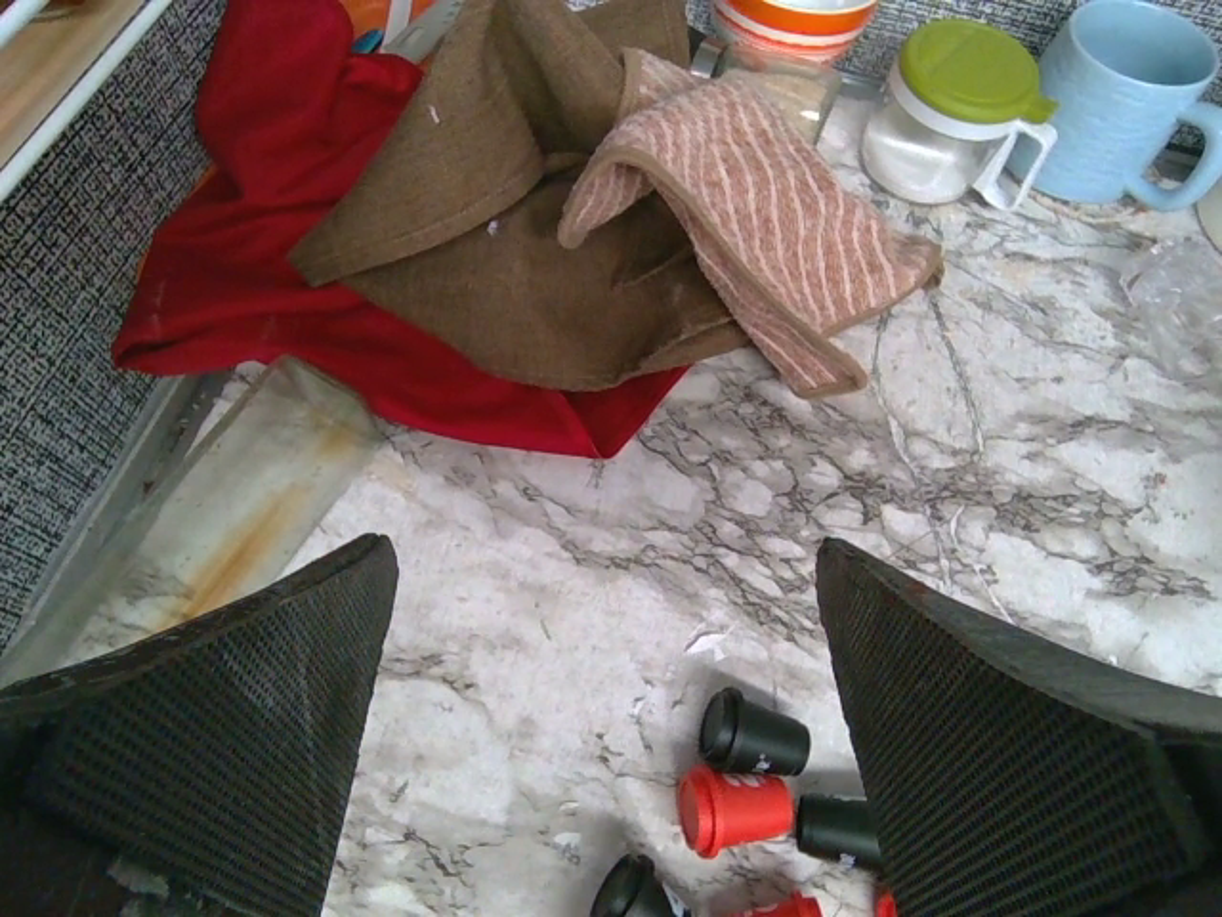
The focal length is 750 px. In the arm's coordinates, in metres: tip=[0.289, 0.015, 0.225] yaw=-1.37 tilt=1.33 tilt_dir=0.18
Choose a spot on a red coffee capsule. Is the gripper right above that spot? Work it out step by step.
Red coffee capsule: at (728, 810)
Spot straight below the gripper: (556, 705)
Offset right in the image ~ 0.070 m
Offset up in the image ~ -0.046 m
Image right, in the arm's axes = (cos(yaw), sin(yaw)) = (cos(-1.37), sin(-1.37)) = (0.199, -0.980)
Image up, in the arm's axes = (-sin(yaw), cos(yaw)) = (0.980, 0.199)
Move = offset right * image right + offset up * image up = 0.070 * (0.199, -0.980) + (-0.046) * (0.980, 0.199) = (-0.031, -0.078) m
New position = tip + move = (0.289, 0.015) + (-0.031, -0.078) = (0.258, -0.063) m
Length of the move = sqrt((-0.031)**2 + (-0.078)**2) = 0.084 m
Lined up (within 0.02 m)? 0.084 >= 0.02, so no
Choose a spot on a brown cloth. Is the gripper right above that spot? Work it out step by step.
Brown cloth: at (799, 256)
Spot straight below the gripper: (556, 705)
Offset right in the image ~ 0.124 m
Offset up in the image ~ 0.227 m
Image right, in the arm's axes = (cos(yaw), sin(yaw)) = (cos(-1.37), sin(-1.37)) = (0.199, -0.980)
Image up, in the arm's axes = (-sin(yaw), cos(yaw)) = (0.980, 0.199)
Move = offset right * image right + offset up * image up = 0.124 * (0.199, -0.980) + 0.227 * (0.980, 0.199) = (0.247, -0.076) m
New position = tip + move = (0.289, 0.015) + (0.247, -0.076) = (0.536, -0.061) m
Length of the move = sqrt(0.247**2 + (-0.076)**2) = 0.258 m
Lined up (within 0.02 m)? 0.258 >= 0.02, so no
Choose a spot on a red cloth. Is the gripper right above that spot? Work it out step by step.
Red cloth: at (294, 113)
Spot straight below the gripper: (556, 705)
Offset right in the image ~ -0.163 m
Offset up in the image ~ 0.323 m
Image right, in the arm's axes = (cos(yaw), sin(yaw)) = (cos(-1.37), sin(-1.37)) = (0.199, -0.980)
Image up, in the arm's axes = (-sin(yaw), cos(yaw)) = (0.980, 0.199)
Move = offset right * image right + offset up * image up = -0.163 * (0.199, -0.980) + 0.323 * (0.980, 0.199) = (0.284, 0.224) m
New position = tip + move = (0.289, 0.015) + (0.284, 0.224) = (0.573, 0.239) m
Length of the move = sqrt(0.284**2 + 0.224**2) = 0.362 m
Lined up (within 0.02 m)? 0.362 >= 0.02, so no
